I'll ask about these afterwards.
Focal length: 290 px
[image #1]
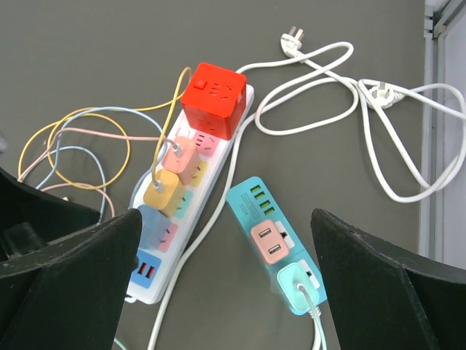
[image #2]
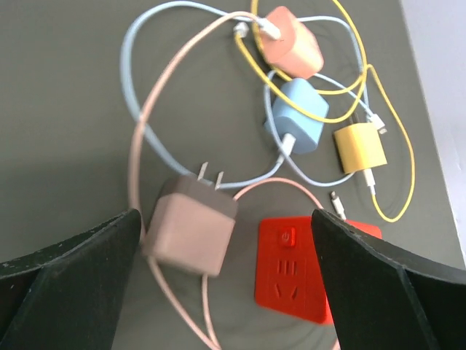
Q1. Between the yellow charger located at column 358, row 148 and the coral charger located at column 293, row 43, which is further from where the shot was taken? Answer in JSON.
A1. {"estimate": "yellow charger"}

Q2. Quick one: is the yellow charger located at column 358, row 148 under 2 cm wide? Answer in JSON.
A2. {"estimate": false}

